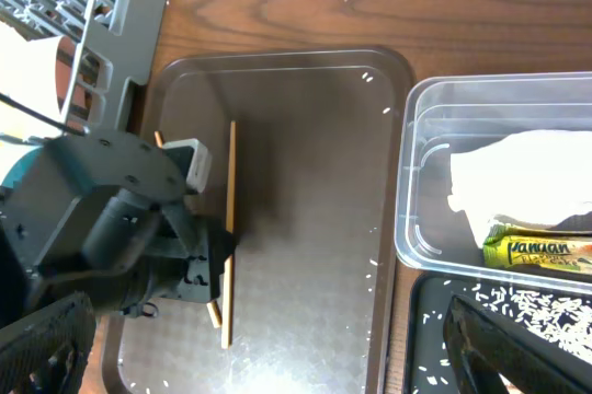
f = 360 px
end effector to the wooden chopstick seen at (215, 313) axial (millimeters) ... 213
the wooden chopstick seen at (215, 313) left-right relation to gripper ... left
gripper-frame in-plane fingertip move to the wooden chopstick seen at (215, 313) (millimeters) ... left 52, down 194
